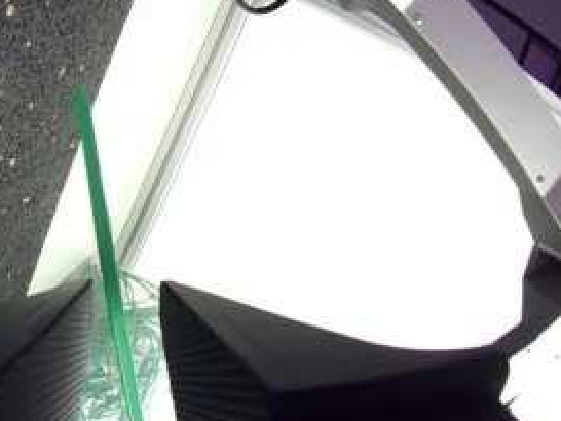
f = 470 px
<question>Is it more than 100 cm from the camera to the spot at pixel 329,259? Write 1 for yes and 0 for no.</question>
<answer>0</answer>
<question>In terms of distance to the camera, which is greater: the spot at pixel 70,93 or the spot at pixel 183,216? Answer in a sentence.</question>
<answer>Comparing the spot at pixel 70,93 with the spot at pixel 183,216, the object at greater depth is the spot at pixel 183,216.</answer>
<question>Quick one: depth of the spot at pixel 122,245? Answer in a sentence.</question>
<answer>The photo places the spot at pixel 122,245 at a depth of 76.2 cm.</answer>
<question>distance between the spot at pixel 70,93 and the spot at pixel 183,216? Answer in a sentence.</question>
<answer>As the crow flies, the spot at pixel 70,93 to the spot at pixel 183,216 is 50.4 cm.</answer>
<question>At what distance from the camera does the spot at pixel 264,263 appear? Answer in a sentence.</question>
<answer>Relative to the camera, the spot at pixel 264,263 sits at a depth of 79.6 cm.</answer>
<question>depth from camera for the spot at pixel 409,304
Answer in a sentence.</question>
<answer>In camera coordinates, the spot at pixel 409,304 has a depth of 80.4 cm.</answer>
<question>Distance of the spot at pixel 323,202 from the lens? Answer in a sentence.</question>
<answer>Measured from the camera, the spot at pixel 323,202 is 75.1 cm away.</answer>
